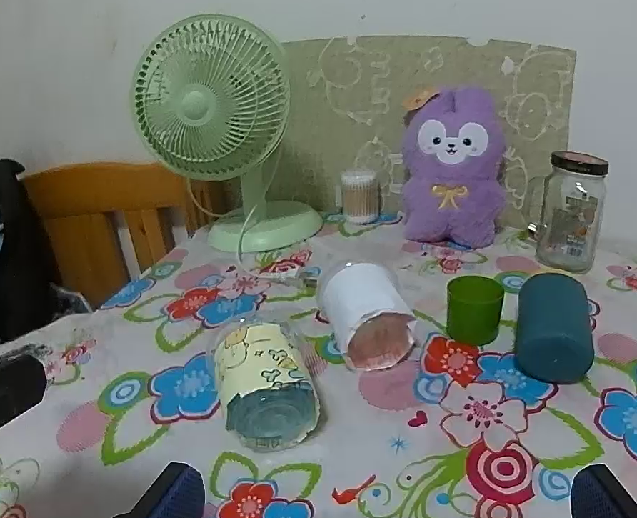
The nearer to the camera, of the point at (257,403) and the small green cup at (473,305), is the point at (257,403).
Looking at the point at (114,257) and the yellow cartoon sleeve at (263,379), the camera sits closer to the yellow cartoon sleeve at (263,379).
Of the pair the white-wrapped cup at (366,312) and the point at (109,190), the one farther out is the point at (109,190).
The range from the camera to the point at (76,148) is 86.1 cm.
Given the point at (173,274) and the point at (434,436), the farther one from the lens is the point at (173,274).
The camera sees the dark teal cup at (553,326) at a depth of 29.6 cm.
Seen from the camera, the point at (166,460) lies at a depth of 27.9 cm.
